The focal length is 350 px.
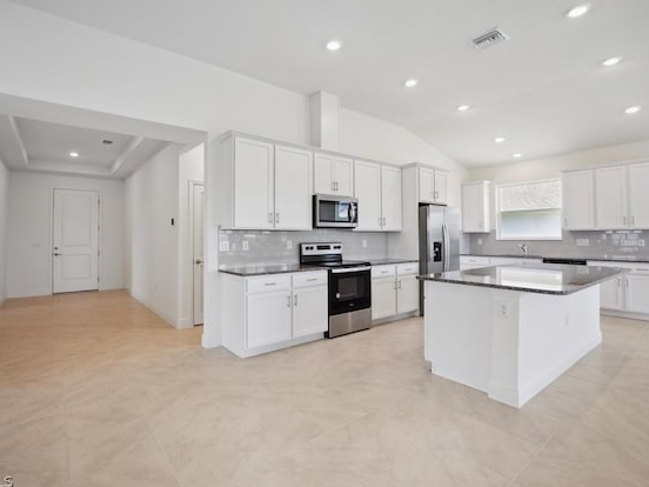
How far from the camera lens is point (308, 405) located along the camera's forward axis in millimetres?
2539

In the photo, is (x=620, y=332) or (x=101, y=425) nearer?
(x=101, y=425)

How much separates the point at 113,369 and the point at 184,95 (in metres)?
2.86

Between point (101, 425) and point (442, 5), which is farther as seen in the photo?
point (442, 5)

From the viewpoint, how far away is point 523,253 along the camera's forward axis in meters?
6.72

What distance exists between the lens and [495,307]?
2681 mm

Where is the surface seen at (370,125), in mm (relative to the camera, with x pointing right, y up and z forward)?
(735, 1916, 5657)

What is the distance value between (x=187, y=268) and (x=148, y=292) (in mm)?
1856

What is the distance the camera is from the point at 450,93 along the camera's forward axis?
4.76 metres

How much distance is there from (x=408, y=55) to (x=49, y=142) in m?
5.86

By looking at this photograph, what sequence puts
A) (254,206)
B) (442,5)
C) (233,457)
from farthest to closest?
1. (254,206)
2. (442,5)
3. (233,457)

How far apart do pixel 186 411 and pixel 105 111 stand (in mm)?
2735

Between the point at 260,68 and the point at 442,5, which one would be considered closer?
the point at 442,5

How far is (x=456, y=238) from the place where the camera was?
19.1 feet

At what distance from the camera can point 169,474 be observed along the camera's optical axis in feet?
5.80

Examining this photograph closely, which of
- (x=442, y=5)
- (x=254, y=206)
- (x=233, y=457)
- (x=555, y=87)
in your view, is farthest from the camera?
(x=555, y=87)

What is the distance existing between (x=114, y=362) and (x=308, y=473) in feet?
8.23

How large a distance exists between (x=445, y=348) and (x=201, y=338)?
281 centimetres

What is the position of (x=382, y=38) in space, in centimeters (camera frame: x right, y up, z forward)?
(56, 202, 344)

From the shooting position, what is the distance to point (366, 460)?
1.93 meters

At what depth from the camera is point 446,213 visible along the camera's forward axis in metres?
5.69

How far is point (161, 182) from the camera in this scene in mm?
5538

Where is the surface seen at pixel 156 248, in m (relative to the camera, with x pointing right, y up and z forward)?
(-2.85, -0.09, 5.73)
